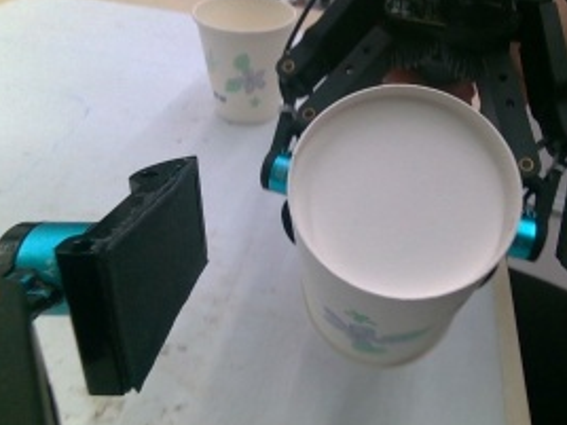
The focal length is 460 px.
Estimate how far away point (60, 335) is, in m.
0.216
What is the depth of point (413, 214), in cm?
10.6
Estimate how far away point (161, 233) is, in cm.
8.2
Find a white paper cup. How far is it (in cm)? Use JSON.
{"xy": [405, 182], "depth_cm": 10.9}
